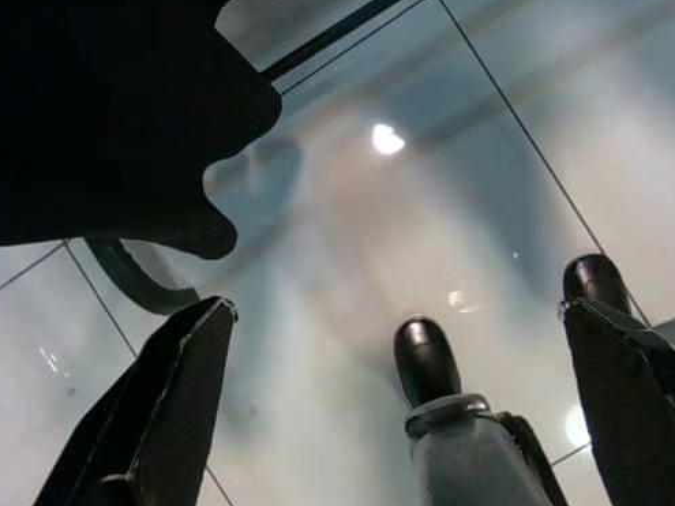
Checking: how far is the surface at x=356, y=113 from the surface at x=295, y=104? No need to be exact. 8 centimetres
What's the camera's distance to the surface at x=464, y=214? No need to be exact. 66 centimetres
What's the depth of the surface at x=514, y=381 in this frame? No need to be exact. 68 centimetres
